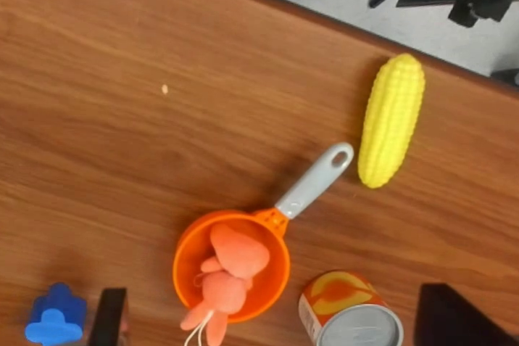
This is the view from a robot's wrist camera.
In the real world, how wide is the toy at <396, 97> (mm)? ~32 millimetres
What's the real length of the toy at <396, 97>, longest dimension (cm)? ~9 centimetres
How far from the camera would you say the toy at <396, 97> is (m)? ~0.34 metres
